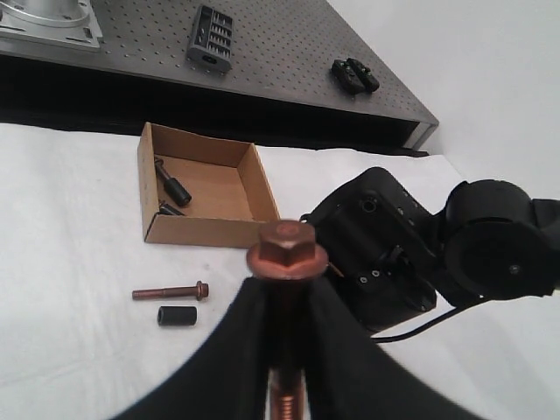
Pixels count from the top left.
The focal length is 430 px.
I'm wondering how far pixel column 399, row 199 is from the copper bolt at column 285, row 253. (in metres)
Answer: About 0.216 m, straight-line.
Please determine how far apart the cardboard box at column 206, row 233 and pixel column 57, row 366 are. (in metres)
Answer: About 0.188 m apart.
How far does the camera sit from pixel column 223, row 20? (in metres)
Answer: It's 0.783 m away.
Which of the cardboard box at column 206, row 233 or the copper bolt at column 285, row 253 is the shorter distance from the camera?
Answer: Pretty sure it's the copper bolt.
